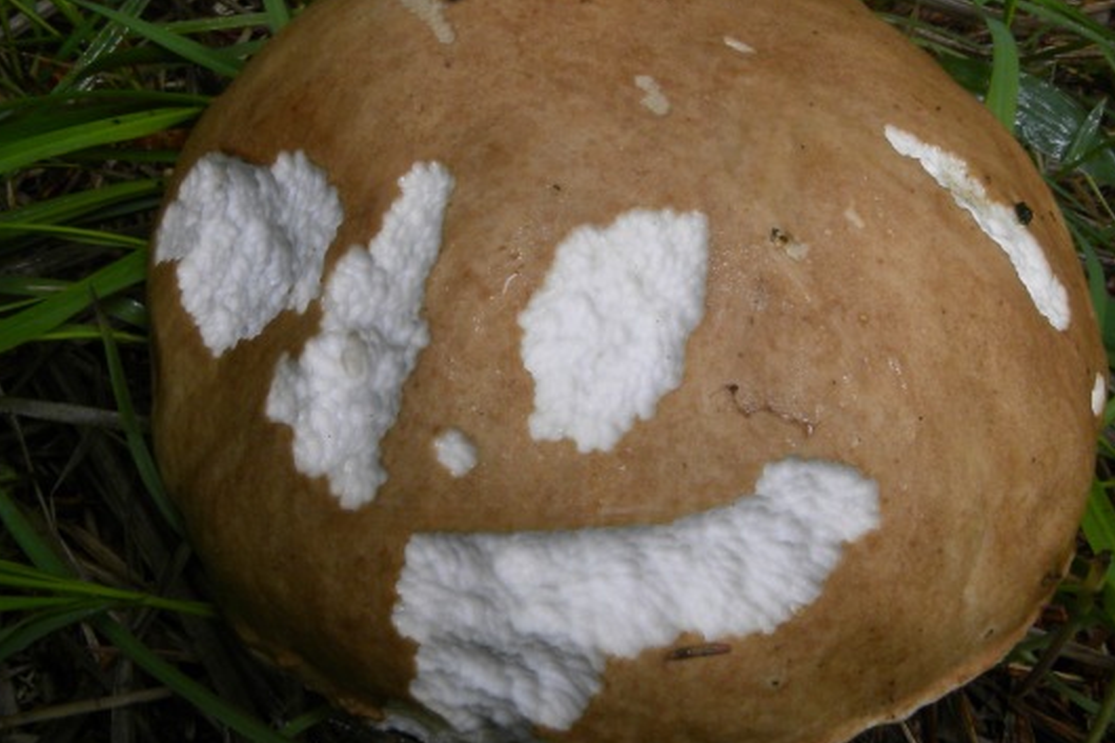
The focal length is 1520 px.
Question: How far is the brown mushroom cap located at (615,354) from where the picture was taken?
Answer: 24.6 centimeters

